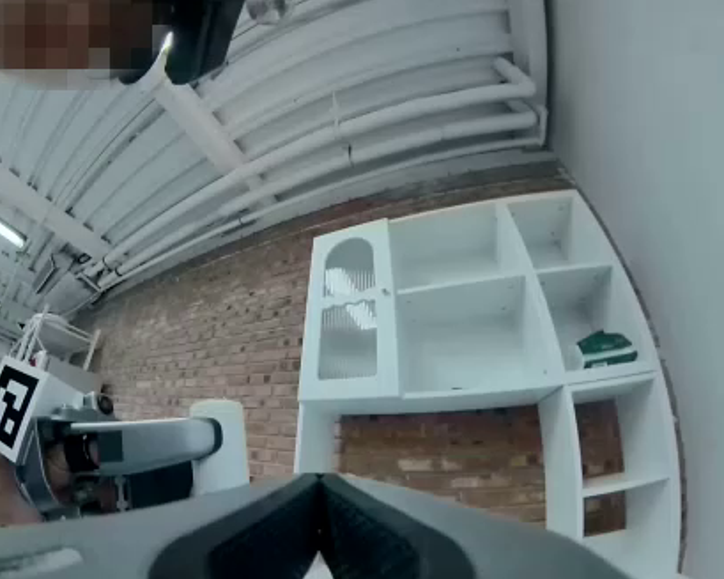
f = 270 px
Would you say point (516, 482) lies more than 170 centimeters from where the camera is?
no
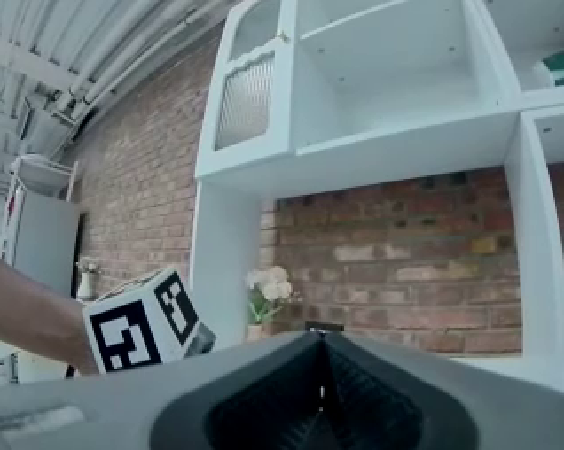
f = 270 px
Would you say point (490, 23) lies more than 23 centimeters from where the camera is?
yes
